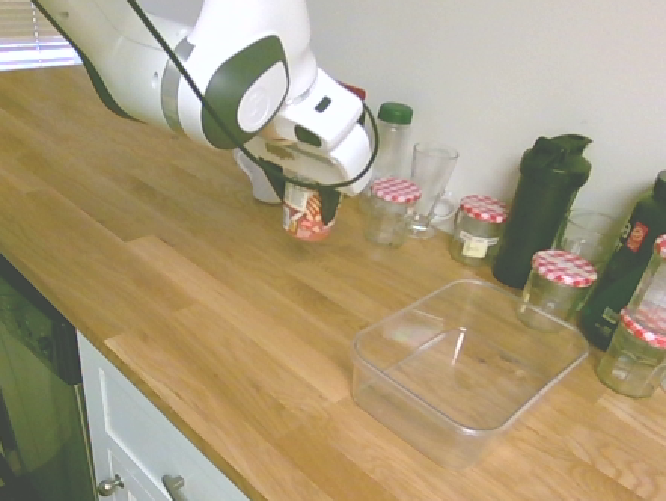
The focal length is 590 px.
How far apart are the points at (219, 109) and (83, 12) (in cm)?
13.1
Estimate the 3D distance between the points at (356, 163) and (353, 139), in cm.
2.6
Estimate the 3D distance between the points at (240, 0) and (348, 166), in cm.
19.9
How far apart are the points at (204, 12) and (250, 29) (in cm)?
4.1
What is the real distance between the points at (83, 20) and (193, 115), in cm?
11.3
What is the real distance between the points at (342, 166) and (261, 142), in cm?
12.5
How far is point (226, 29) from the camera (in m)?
0.49
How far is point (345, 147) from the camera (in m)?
0.61
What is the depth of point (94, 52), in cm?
51.6
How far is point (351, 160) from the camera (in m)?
0.62
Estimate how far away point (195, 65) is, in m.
0.49
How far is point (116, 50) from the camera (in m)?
0.52
